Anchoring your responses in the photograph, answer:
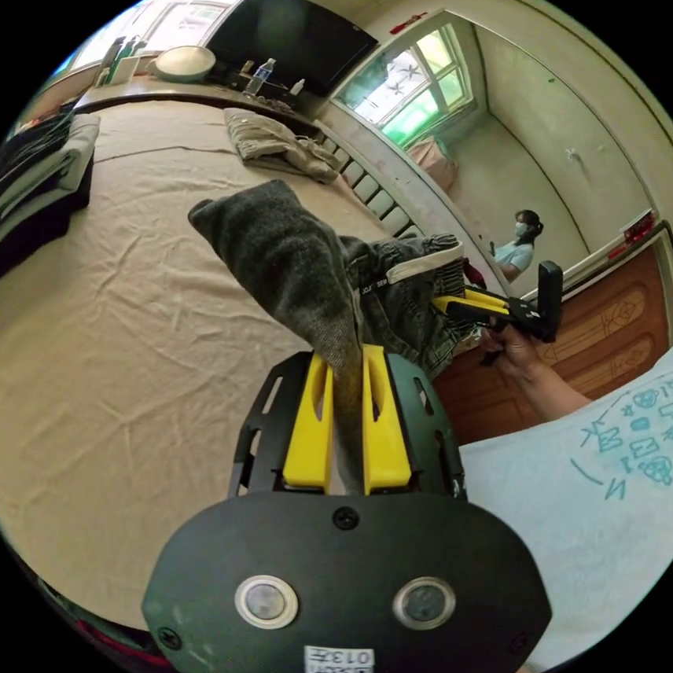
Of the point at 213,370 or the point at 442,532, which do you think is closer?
the point at 442,532

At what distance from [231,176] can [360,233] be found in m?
0.451

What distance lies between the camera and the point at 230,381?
26.8 cm

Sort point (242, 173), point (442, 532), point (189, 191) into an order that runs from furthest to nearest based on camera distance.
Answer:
point (242, 173) > point (189, 191) > point (442, 532)

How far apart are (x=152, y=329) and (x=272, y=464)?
0.905 ft

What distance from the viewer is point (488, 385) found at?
4.937 ft

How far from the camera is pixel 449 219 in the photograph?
117.1cm

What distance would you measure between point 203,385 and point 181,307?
11.6 centimetres

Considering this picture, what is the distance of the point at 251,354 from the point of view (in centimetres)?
30.5

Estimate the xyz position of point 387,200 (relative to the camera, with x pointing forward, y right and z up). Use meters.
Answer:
(1.250, 0.318, 0.874)

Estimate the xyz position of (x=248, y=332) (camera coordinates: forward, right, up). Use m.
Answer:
(0.318, -0.131, 0.007)

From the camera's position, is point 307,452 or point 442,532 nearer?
point 442,532

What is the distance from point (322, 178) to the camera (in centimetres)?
72.7

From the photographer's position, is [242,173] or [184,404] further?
[242,173]

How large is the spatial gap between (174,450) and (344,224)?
734mm

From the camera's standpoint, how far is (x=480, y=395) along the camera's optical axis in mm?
1546

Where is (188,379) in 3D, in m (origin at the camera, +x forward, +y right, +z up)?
(0.235, -0.182, -0.050)

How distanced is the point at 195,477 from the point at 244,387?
0.129m

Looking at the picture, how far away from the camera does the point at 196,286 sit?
0.293m

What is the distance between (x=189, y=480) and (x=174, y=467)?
0.022 meters

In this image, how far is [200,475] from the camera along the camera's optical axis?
189 millimetres

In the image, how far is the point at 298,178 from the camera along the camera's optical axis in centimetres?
65.6

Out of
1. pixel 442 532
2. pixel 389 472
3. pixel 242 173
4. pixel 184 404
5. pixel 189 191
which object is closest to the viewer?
pixel 442 532
